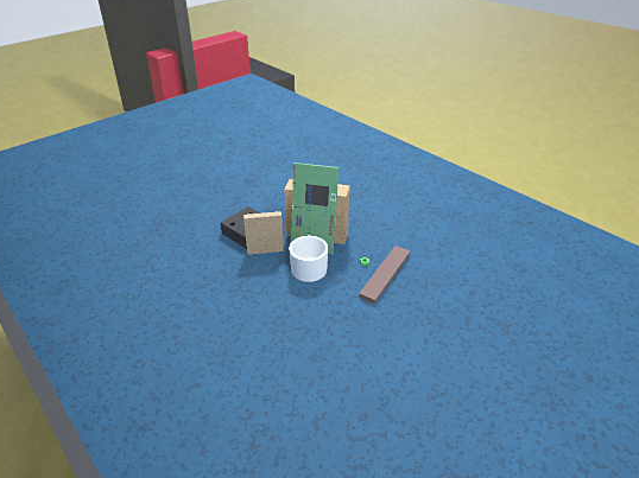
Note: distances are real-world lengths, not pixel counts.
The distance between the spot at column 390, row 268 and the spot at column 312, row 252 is 158mm.
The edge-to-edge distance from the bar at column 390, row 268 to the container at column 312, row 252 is 85mm.
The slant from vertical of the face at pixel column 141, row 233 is 90 degrees.
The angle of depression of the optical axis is 39 degrees.
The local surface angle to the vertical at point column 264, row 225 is 0 degrees.
